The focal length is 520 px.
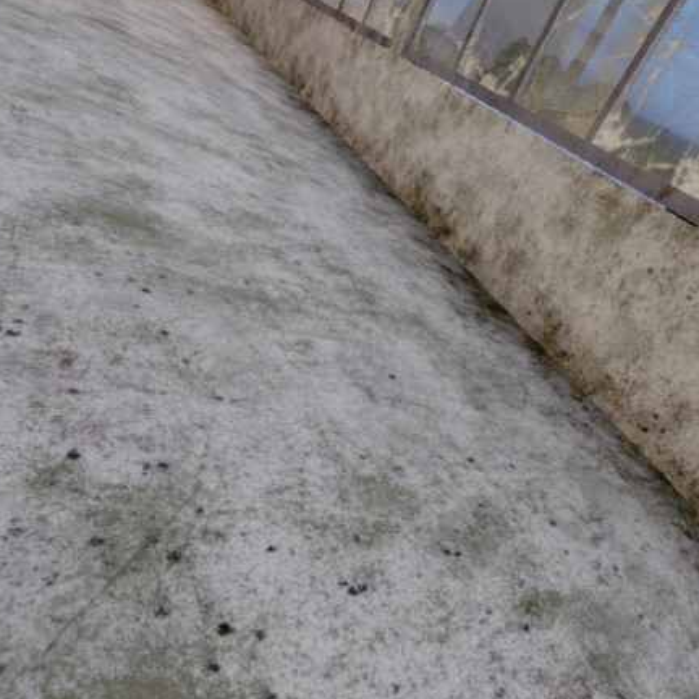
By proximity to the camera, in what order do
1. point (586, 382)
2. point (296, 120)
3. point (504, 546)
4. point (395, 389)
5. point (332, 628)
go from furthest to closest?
point (296, 120) > point (586, 382) > point (395, 389) > point (504, 546) > point (332, 628)

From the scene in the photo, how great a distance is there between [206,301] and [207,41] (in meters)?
5.66

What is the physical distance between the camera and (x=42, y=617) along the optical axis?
772 millimetres

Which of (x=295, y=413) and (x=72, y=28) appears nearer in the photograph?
(x=295, y=413)

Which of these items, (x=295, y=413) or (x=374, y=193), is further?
(x=374, y=193)

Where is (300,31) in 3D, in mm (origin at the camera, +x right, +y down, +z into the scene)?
(-543, -3654, 6176)

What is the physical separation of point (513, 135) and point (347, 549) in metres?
2.63

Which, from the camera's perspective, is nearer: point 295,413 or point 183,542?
point 183,542

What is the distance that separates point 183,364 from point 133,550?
546mm

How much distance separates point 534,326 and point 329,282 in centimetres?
114

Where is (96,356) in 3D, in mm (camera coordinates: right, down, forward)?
(-584, 19, 1256)

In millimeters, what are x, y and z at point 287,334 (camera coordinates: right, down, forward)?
(-193, -47, 1675)

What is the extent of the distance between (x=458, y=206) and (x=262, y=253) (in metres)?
1.64

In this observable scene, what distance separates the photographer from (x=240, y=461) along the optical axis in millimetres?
1158

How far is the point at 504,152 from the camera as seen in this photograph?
2.96 meters

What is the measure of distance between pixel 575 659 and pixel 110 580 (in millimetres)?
941

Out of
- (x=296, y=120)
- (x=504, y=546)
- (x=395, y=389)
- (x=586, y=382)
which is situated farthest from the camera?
(x=296, y=120)

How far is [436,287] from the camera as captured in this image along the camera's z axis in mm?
2614

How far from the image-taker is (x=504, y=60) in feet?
110

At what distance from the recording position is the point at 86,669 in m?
0.74

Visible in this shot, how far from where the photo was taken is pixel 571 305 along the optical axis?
7.93ft

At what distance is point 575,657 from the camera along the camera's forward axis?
41.8 inches

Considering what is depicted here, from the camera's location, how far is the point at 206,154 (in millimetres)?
2804
